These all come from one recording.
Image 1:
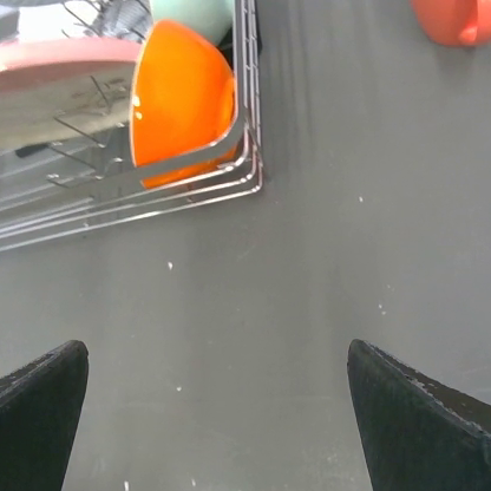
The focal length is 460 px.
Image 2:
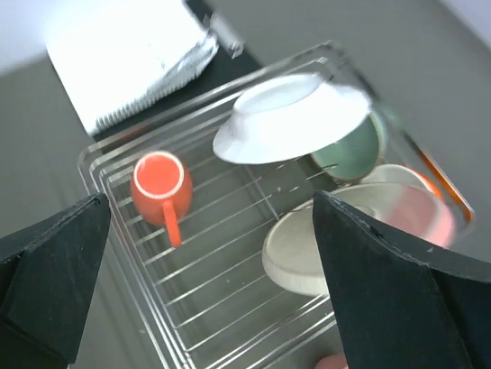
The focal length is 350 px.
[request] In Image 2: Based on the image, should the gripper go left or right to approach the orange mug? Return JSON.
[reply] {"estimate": "left"}
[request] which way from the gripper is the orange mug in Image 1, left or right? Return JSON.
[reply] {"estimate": "right"}
